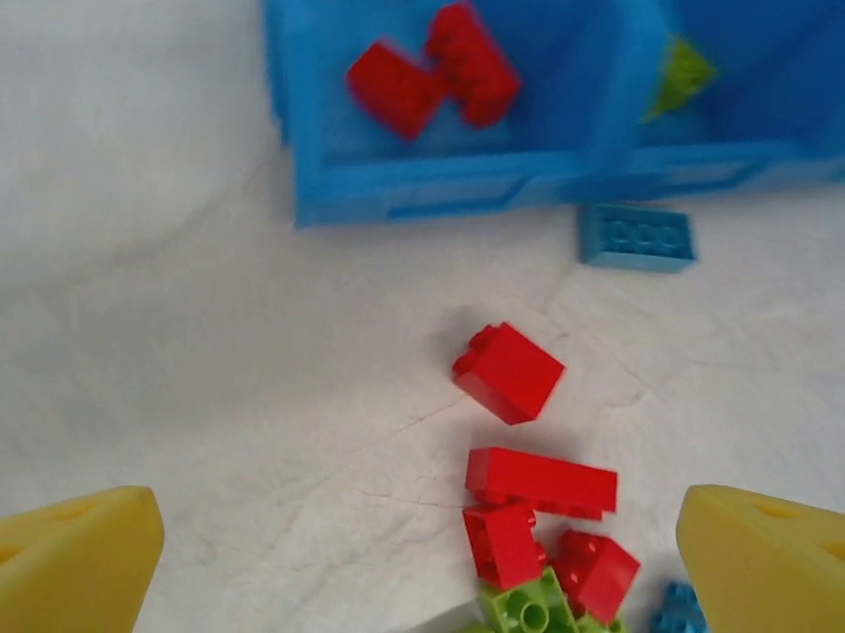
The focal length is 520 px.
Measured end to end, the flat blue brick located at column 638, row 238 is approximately 7 cm.
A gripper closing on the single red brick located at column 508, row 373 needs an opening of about 5 cm.
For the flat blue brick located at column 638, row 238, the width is 4 cm.
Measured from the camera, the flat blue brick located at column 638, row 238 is 30 cm away.
